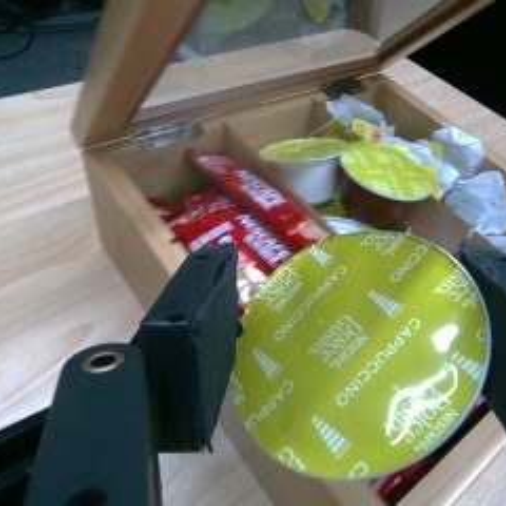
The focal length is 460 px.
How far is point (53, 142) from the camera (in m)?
0.344
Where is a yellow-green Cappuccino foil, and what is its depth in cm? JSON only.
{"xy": [365, 342], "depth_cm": 8.2}
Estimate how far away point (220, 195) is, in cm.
24.7
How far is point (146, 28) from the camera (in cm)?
15.6
